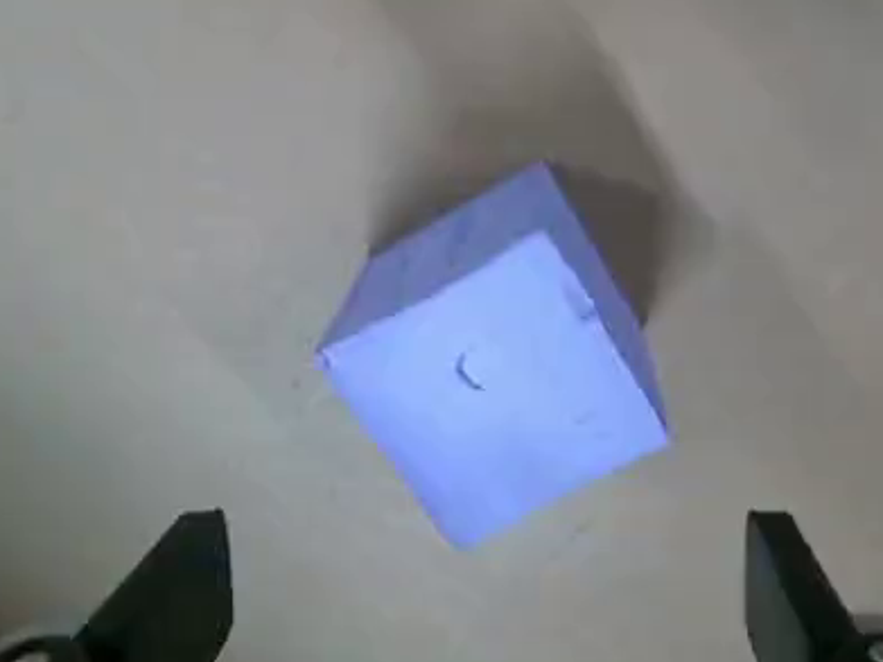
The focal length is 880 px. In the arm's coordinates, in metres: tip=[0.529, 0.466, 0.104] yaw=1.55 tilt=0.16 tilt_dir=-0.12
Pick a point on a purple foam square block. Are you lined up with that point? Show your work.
Purple foam square block: pixel (482, 349)
Going straight down, the gripper lands at: (506, 417)
Gap right in the image ≈ -0.005 m
Gap up in the image ≈ 0.017 m
Image right, in the arm's axes = (cos(yaw), sin(yaw)) = (cos(1.55), sin(1.55)) = (0.021, 1.000)
Image up, in the arm's axes = (-sin(yaw), cos(yaw)) = (-1.000, 0.021)
Move = gap right × image right + gap up × image up = -0.005 × (0.021, 1.000) + 0.017 × (-1.000, 0.021) = (-0.017, -0.005) m
New position = tip + move = (0.529, 0.466) + (-0.017, -0.005) = (0.512, 0.461) m
Distance to move = √((-0.017)² + (-0.005)²) = 0.018 m
Lined up (within 0.02 m)? 0.018 < 0.02, so yes
